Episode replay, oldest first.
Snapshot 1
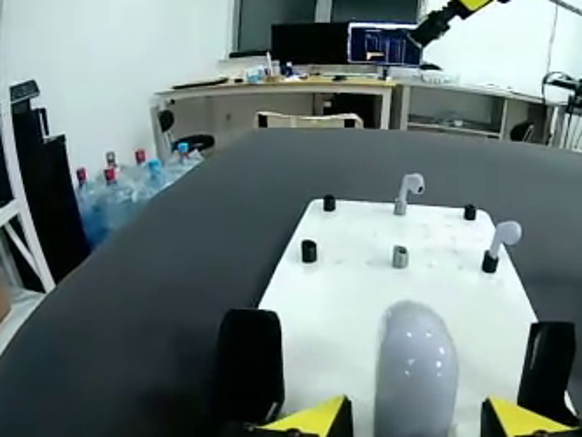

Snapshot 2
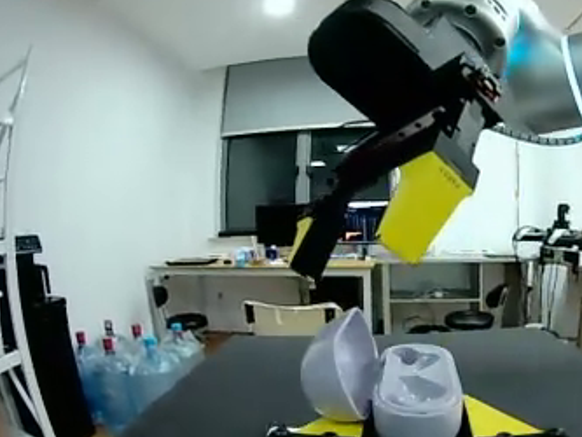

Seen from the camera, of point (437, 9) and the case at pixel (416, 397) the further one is point (437, 9).
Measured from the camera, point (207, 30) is 2504mm away.
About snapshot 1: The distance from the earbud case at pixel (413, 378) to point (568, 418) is 77mm.
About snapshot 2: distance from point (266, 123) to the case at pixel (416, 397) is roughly 3186mm
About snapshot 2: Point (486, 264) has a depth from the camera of 2252mm.
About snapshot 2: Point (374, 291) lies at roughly 2405mm from the camera.
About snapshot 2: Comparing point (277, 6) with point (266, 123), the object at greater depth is point (266, 123).
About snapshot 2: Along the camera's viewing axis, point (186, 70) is 3022mm out.
